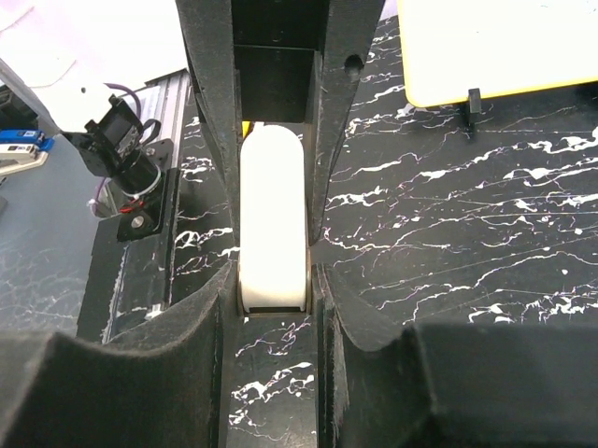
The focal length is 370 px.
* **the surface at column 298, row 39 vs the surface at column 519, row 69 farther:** The surface at column 519, row 69
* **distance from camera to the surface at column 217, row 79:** 144 millimeters
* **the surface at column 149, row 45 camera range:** 704 millimeters
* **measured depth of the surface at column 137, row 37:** 691 millimeters
